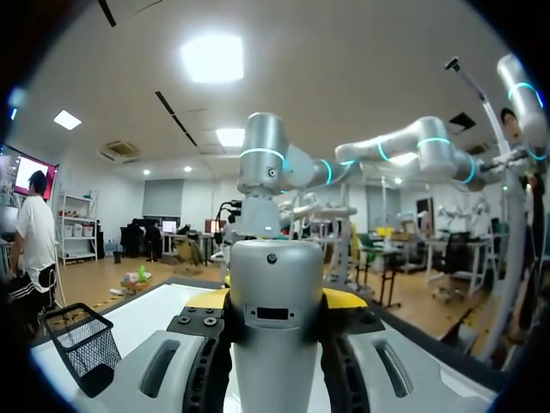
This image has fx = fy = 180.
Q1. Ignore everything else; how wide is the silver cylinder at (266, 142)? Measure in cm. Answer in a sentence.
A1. Measured across, the silver cylinder at (266, 142) comes to 9.1 cm.

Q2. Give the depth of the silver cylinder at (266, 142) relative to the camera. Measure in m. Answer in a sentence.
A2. Relative to the camera, the silver cylinder at (266, 142) sits at a depth of 0.363 m.

